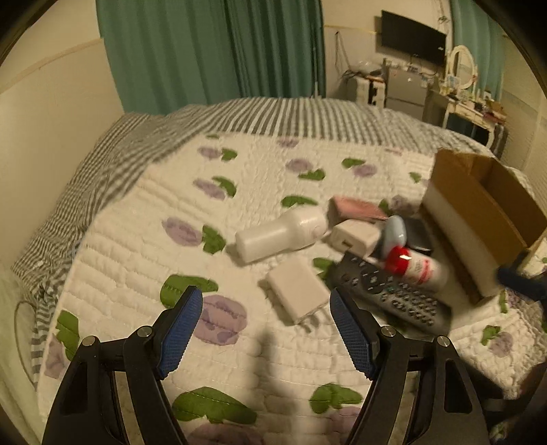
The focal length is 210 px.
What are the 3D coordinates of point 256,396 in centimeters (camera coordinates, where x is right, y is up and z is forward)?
(-0.6, -11.5, 11.7)

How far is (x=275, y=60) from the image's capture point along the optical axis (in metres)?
1.591

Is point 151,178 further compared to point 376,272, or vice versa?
point 151,178

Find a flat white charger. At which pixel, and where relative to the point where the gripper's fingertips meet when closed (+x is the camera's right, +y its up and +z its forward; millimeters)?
(296, 290), offset (28, -14, 48)

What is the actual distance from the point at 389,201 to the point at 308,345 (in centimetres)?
25.8

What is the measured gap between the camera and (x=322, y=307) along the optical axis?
0.183m

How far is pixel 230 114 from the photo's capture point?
46.1cm

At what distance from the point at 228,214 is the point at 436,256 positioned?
285 millimetres

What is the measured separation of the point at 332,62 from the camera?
147.4 cm

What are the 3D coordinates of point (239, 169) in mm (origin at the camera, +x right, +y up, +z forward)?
(-42, 108, 337)

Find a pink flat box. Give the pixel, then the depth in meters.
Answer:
(356, 210), 0.256 meters

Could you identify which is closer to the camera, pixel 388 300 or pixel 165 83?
pixel 388 300

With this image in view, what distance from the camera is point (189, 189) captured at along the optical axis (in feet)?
0.807

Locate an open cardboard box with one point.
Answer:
[479,219]

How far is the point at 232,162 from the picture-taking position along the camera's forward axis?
34.3 cm

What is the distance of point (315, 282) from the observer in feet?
0.587

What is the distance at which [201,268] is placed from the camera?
18.1cm

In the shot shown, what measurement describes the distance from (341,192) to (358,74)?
182.9 centimetres

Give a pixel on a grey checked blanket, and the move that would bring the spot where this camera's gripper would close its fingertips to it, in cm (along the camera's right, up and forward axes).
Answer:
(144, 144), offset (-22.7, 20.4, 19.1)

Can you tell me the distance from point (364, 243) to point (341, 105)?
1.543ft

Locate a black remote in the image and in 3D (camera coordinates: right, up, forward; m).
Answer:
(390, 291), at (0.119, -0.054, 0.169)

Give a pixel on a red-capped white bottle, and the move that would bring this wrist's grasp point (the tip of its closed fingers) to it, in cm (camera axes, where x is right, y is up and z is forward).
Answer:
(417, 269), offset (15.8, -0.1, 4.4)

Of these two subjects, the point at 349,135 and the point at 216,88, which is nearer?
the point at 349,135
